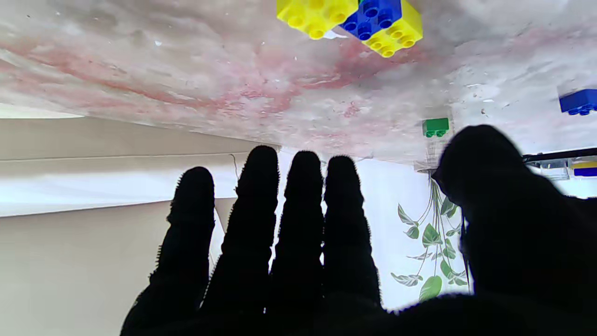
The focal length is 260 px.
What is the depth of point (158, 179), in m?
0.439
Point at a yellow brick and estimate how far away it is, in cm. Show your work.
Position in the image: (311, 15)
Edges: (280, 19), (345, 19)
Apparent size = 345 - 280 = 65 px
Actual size ≈ 3.6 cm
Depth = focal length · actual size / apparent size = 260 · 3.6 / 65 = 14.4 cm
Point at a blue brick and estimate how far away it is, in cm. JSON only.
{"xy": [378, 13], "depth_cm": 16.6}
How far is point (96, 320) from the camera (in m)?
0.360
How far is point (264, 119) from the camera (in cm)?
42.9
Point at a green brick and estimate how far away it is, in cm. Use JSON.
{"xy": [436, 126], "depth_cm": 41.8}
